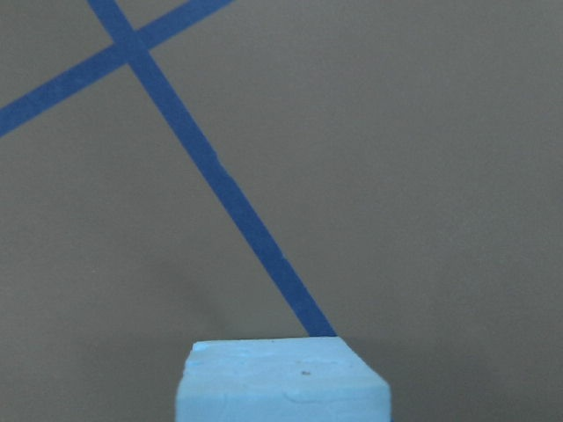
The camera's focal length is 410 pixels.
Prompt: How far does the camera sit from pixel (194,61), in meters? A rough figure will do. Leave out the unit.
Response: 0.18

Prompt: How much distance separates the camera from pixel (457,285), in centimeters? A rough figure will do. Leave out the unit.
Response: 18

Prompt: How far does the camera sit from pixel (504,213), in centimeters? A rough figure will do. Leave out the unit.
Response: 19

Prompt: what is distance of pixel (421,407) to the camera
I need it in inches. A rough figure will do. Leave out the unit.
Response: 7

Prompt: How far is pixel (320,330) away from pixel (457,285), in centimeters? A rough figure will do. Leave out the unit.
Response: 6

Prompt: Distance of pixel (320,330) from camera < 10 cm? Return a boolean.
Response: False

